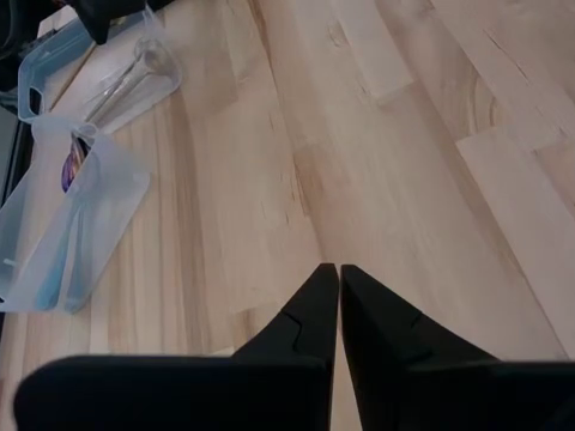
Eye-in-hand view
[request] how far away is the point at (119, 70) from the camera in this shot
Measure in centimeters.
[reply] 58.9 cm
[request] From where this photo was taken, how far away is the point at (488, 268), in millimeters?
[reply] 273 mm
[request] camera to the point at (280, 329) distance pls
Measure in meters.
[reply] 0.067 m
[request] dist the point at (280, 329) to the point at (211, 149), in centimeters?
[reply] 39.3 cm
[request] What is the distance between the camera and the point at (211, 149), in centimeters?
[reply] 44.0 cm
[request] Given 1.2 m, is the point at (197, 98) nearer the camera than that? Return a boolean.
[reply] true
